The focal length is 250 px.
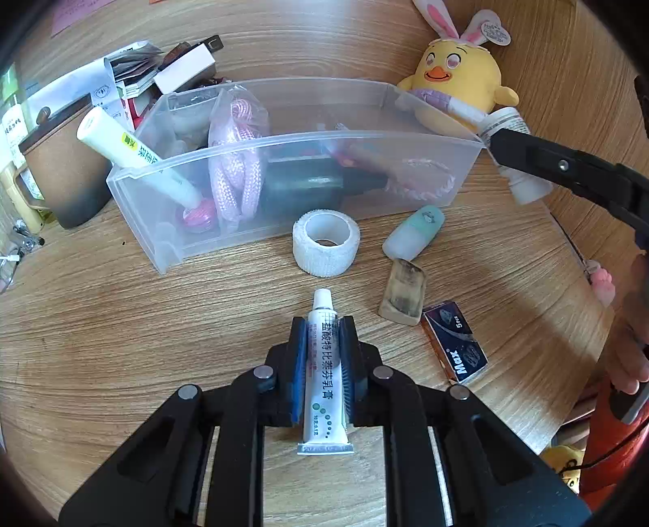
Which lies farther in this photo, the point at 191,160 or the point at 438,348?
the point at 438,348

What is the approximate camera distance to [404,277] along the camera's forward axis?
0.15 metres

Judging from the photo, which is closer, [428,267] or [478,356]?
[478,356]

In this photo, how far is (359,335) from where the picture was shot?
133 millimetres

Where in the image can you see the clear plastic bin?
(284, 142)

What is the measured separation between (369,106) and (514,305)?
0.873 feet

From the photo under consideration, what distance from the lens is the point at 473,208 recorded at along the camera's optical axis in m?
0.22

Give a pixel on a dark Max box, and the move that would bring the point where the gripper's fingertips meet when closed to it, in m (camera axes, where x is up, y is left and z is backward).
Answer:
(456, 343), offset (-0.013, -0.077, 0.006)

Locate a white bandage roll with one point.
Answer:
(327,243)

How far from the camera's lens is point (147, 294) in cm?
13.1

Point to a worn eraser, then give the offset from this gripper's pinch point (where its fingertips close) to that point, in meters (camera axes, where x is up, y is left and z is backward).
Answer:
[404,296], offset (0.015, -0.046, -0.007)

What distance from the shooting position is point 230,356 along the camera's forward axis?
11.7cm

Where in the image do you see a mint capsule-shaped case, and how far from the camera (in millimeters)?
(414, 233), 167 millimeters

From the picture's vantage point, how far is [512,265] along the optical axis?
179 mm

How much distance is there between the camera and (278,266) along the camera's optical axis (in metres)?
0.16

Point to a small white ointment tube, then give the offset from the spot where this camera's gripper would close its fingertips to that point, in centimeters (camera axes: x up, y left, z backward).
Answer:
[323, 365], offset (-1.0, 0.0, 3.0)

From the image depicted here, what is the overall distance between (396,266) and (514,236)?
16.7 centimetres

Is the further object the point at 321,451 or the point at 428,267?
the point at 428,267

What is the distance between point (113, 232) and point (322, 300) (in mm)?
189

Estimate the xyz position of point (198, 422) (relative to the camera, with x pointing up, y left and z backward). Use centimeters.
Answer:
(-4.9, 3.9, -5.8)

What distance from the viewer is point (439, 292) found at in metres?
0.15

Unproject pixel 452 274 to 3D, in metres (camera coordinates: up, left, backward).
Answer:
(-0.009, -0.094, -0.166)

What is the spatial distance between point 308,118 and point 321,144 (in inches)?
6.68
